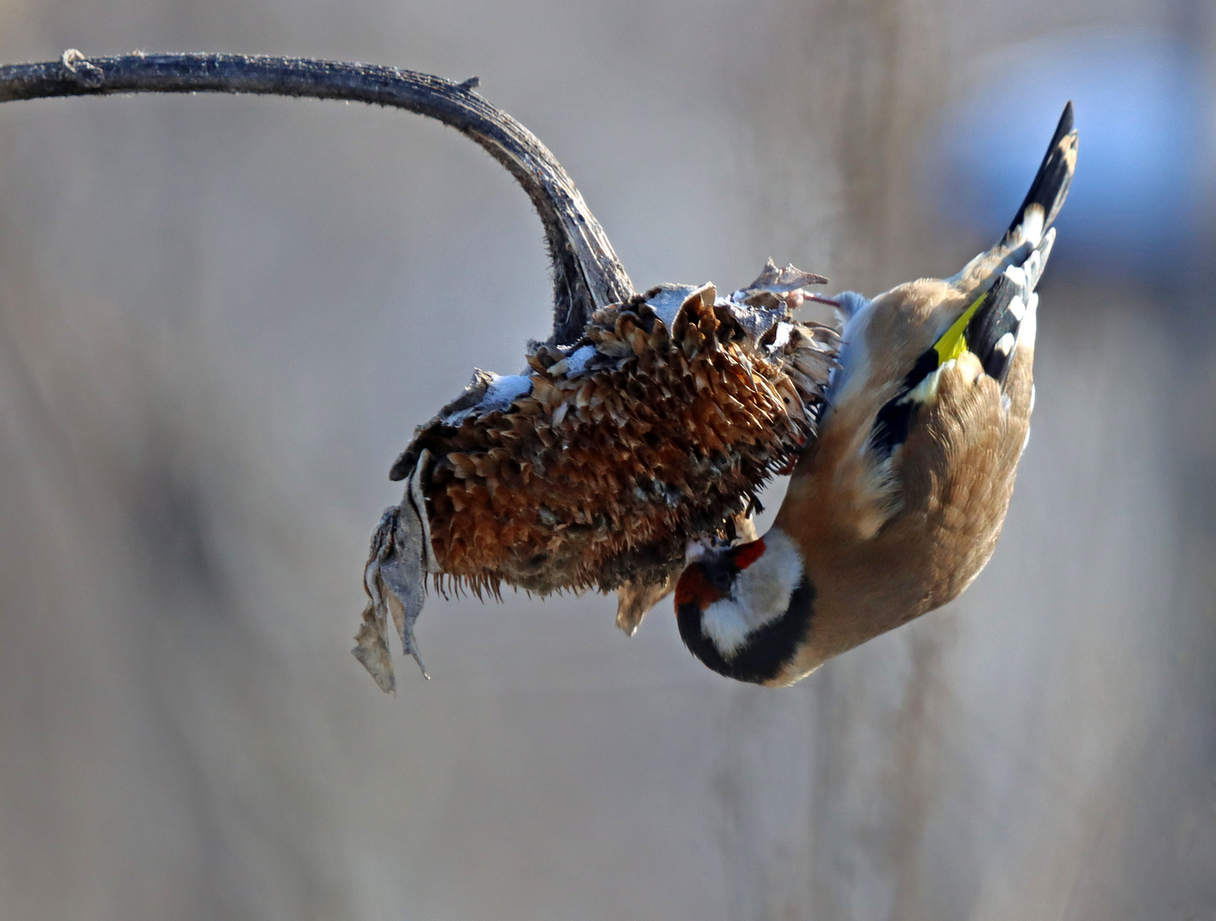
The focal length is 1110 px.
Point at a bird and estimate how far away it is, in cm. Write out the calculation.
Location: (889, 462)
Edges: (748, 680), (1069, 102)
Size in the image = sqrt((1069 - 748)**2 + (680 - 102)**2) = 661 px
Actual size ~ 13.4 cm
Distance from the camera = focal length * actual size / size in the image = 1110 * 13.4 / 661 = 22.5 cm
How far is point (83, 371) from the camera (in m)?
0.308
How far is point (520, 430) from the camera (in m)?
0.155
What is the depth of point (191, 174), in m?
0.323
